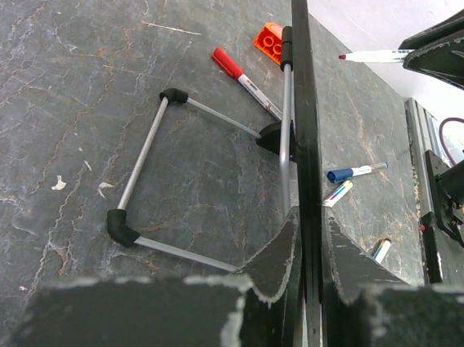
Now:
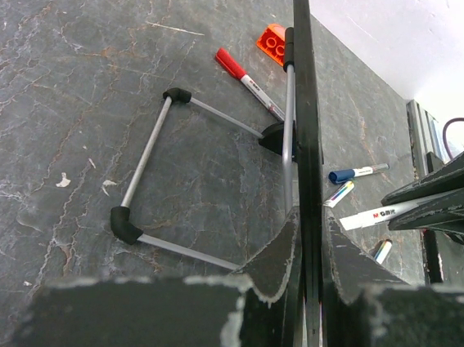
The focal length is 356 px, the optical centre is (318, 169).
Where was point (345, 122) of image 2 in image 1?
[343, 120]
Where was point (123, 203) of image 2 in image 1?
[119, 206]
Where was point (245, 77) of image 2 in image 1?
[243, 77]
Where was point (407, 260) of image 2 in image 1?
[406, 259]
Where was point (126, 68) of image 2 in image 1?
[122, 68]
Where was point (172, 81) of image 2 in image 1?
[168, 81]
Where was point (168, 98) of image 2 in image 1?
[165, 98]
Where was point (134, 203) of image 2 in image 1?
[131, 205]
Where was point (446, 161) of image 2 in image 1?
[444, 159]
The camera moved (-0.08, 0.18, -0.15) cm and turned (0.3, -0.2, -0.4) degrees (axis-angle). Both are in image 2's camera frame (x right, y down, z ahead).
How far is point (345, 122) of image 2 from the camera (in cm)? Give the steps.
Same point in image 1: (343, 120)
Lens distortion: small
Without the rotation = (343, 120) rotated by (-0.3, 0.2, 0.4) degrees = (345, 122)
Disparity in x = 345 - 345 = 0 px, too small to triangulate
Depth ≈ 52.9 cm
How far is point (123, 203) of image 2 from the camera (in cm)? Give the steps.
Same point in image 1: (119, 206)
Lens distortion: small
Without the rotation = (119, 206) rotated by (-0.3, 0.2, 0.4) degrees = (120, 206)
Disparity in x = 120 - 123 = -3 px, too small to triangulate
Depth ≈ 23.2 cm
